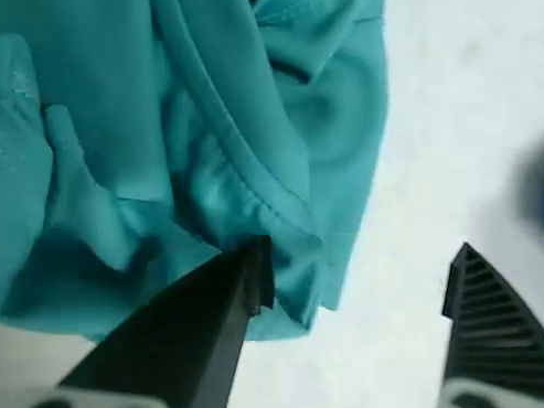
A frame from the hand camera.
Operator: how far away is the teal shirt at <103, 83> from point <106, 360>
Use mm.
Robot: 79 millimeters.
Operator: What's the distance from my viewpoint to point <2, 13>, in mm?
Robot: 139 millimeters.
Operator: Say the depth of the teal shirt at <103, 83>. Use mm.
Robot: 138 millimeters.
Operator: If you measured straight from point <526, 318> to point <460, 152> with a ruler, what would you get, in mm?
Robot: 85 millimeters.
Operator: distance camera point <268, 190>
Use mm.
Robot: 141 millimeters.
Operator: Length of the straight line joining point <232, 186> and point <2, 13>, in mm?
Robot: 78 millimeters.
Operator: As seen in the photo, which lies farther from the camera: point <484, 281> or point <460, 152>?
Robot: Point <460, 152>.
